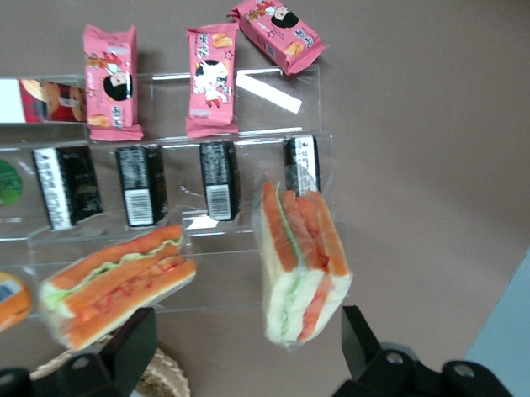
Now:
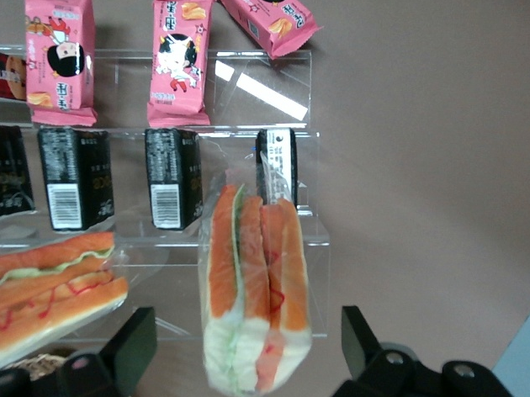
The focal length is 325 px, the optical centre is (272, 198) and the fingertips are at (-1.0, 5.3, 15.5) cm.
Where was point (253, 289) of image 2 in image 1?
[307, 253]
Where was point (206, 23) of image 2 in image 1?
[233, 49]
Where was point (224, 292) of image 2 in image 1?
[289, 256]
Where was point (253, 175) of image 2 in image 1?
[282, 173]
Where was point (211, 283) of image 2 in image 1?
[278, 251]
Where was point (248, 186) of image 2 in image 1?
[282, 183]
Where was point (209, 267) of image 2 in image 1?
[272, 242]
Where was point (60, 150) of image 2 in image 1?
[134, 164]
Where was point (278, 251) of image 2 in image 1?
[317, 229]
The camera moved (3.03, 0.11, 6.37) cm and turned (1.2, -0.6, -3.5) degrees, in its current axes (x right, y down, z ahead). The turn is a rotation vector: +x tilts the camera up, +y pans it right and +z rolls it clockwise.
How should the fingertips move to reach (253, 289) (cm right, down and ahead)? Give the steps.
Same point in image 1: (307, 253)
Lens distortion: small
With the camera's turn undone = (307, 253) rotated by (-1.2, 0.6, 3.5) degrees = (307, 262)
Disparity in x = 307 - 253 = 54 px
Pixels from centre = 307 - 272 = 35 px
Depth = (focal length × move right - pixels from centre × move ahead) / disparity = (325 × 3.03 - 35 × 6.37) / 54 = (984.75 - 222.95) / 54 = 761.8 / 54 = 14.1 cm
Right of the camera = (x - centre x) × depth / focal length = (253 - 272) × 14.1 / 325 = -0.8 cm
Down from the camera = (y - centre y) × depth / focal length = (289 - 198) × 14.1 / 325 = 3.9 cm
From the fingertips = (right, down, depth) - fingertips = (-0.8, 3.9, 14.1) - (-1.0, 5.3, 15.5) = (0.2, -1.4, -1.4) cm
Between the fingers? maybe
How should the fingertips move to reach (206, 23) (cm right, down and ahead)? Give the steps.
Same point in image 1: (233, 49)
Lens distortion: small
With the camera's turn undone = (233, 49) rotated by (-1.2, 0.6, 3.5) degrees = (246, 55)
Disparity in x = 246 - 206 = 40 px
Pixels from centre = 246 - 272 = -26 px
Depth = (focal length × move right - pixels from centre × move ahead) / disparity = (325 × 3.03 - (-26) × 6.37) / 40 = (984.75 - (-165.62)) / 40 = 1150.37 / 40 = 28.8 cm
Right of the camera ≈ -5.9 cm
Down from the camera ≈ -15.7 cm
From the fingertips = (right, down, depth) - fingertips = (-5.9, -15.7, 28.8) - (-1.0, 5.3, 15.5) = (-4.9, -21.0, 13.3) cm
Between the fingers? no
